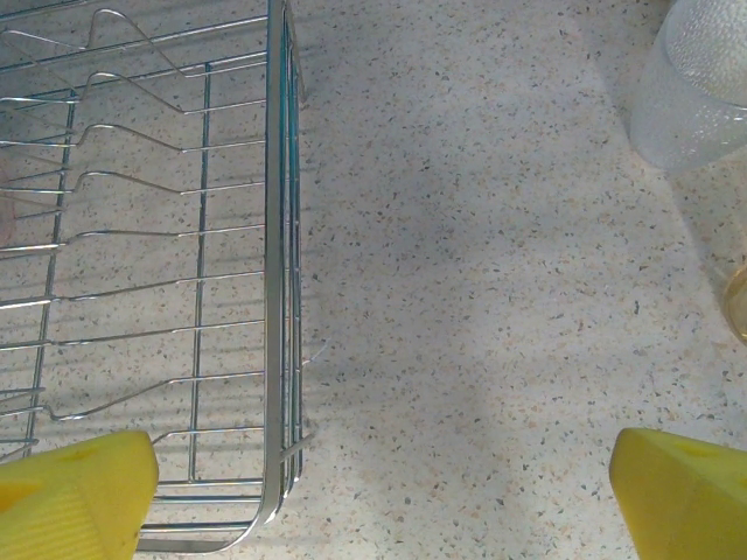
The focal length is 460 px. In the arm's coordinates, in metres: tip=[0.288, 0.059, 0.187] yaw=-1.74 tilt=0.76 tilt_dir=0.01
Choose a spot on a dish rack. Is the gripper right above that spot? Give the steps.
Dish rack: pixel (152, 257)
Where the gripper would land: (432, 432)
Offset right in the picture ≈ -0.192 m
Offset up in the picture ≈ 0.117 m
Picture right, in the arm's axes = (cos(yaw), sin(yaw)) = (cos(-1.74), sin(-1.74)) = (-0.168, -0.986)
Picture up, in the arm's axes = (-sin(yaw), cos(yaw)) = (0.986, -0.168)
Move = offset right · picture right + offset up · picture up = -0.192 · (-0.168, -0.986) + 0.117 · (0.986, -0.168) = (0.148, 0.170) m
Target = tip + move = (0.288, 0.059) + (0.148, 0.170) = (0.436, 0.229) m
Distance to move = √(0.148² + 0.170²) = 0.225 m
Lined up (within 0.02 m)? 0.225 ≥ 0.02, so no
